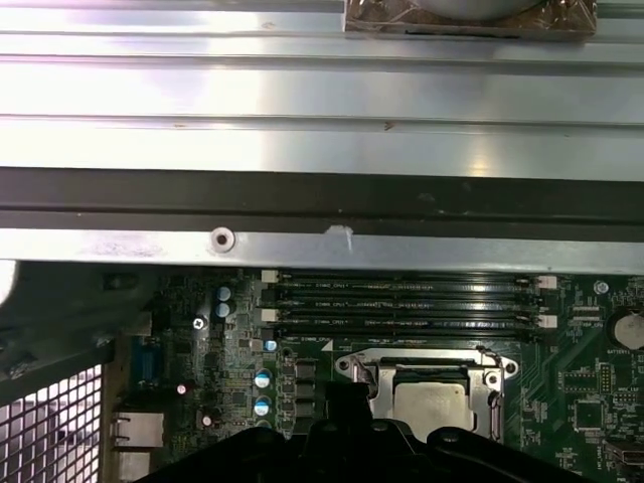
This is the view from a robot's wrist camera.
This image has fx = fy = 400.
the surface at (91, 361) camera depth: 0.178m
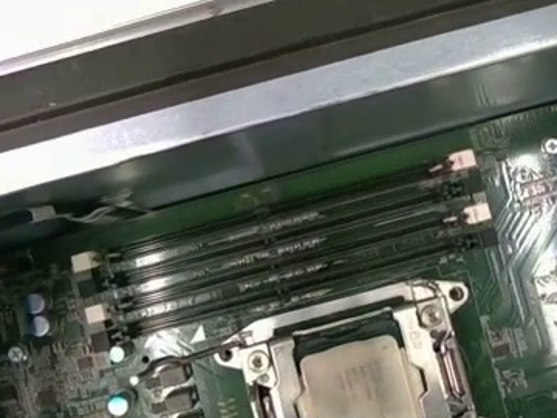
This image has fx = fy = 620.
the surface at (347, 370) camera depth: 0.234m
